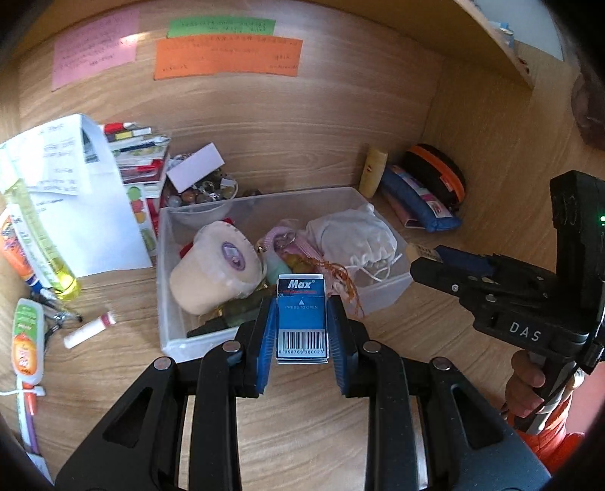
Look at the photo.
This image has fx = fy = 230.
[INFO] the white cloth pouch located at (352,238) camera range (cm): 22.5
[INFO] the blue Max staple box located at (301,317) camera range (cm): 11.8
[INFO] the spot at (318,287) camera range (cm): 12.7
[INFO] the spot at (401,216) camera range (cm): 41.0
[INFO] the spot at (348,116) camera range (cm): 36.5
